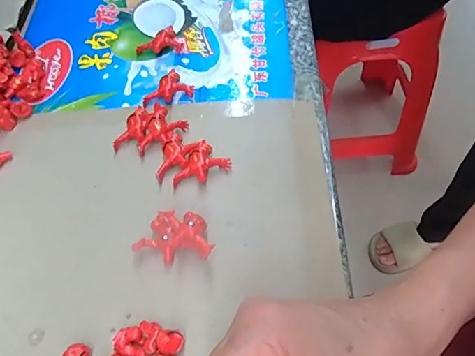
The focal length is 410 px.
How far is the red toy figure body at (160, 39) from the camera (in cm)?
44.0
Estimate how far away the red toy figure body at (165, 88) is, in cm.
39.6
